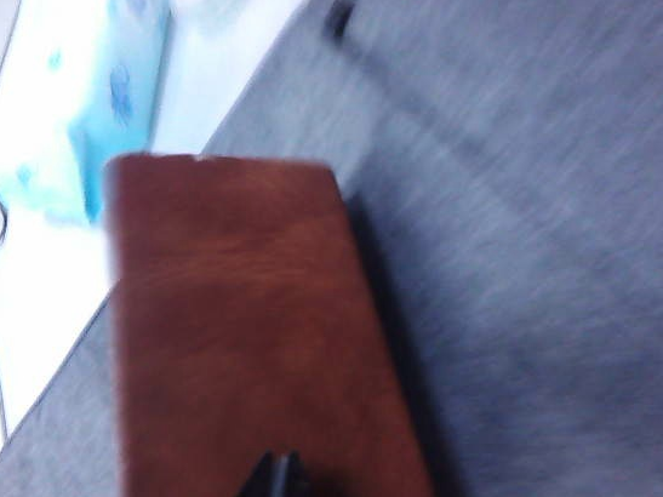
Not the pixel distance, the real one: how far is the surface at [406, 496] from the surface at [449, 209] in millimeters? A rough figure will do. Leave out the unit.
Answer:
70
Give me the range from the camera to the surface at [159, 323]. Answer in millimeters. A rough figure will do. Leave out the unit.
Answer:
112
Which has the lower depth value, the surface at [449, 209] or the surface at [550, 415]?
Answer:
surface at [550, 415]
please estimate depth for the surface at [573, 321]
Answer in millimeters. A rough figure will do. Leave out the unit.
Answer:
119
